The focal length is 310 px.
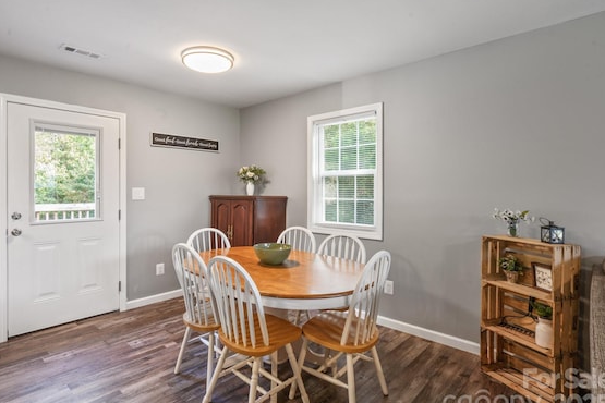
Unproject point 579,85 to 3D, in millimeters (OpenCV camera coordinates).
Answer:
(1780, -750, 2119)

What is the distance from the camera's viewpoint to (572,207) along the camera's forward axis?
2.14 metres

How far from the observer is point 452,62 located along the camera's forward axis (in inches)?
102

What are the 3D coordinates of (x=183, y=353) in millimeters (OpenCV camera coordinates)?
(-861, 1097, 2234)

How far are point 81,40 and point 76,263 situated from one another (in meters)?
1.98

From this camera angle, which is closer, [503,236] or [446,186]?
[503,236]

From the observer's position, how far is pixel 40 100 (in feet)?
8.73

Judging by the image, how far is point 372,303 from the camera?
70.4 inches

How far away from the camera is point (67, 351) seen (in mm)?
2377

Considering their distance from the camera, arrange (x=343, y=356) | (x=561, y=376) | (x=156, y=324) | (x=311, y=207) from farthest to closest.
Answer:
(x=311, y=207) → (x=156, y=324) → (x=343, y=356) → (x=561, y=376)

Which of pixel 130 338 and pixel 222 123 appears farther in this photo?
pixel 222 123

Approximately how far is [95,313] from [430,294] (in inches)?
125

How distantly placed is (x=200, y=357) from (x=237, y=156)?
268cm

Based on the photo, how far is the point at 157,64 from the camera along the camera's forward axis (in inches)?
108

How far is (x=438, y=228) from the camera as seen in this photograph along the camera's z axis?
268 centimetres

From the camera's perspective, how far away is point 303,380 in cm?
212

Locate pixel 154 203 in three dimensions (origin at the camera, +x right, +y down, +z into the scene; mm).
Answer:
(-1678, 17, 3468)

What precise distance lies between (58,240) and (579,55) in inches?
170

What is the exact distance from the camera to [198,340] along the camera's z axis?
2590 mm

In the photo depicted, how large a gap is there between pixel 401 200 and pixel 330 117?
3.80 feet

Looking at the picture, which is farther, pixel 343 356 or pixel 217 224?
pixel 217 224

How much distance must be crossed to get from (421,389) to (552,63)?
2.33m

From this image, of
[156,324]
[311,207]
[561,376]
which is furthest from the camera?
[311,207]
